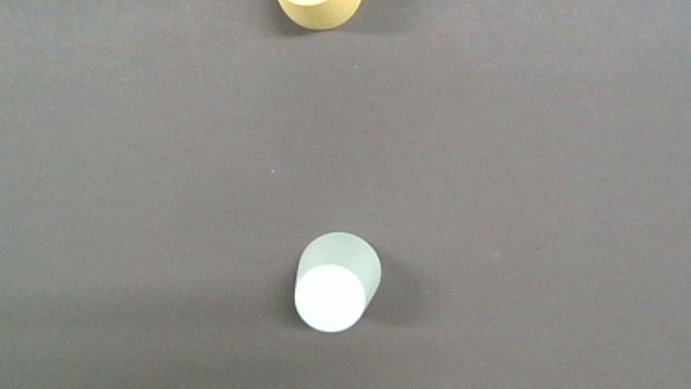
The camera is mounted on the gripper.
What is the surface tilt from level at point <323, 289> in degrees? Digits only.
2

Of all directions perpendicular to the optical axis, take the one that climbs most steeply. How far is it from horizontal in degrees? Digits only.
10

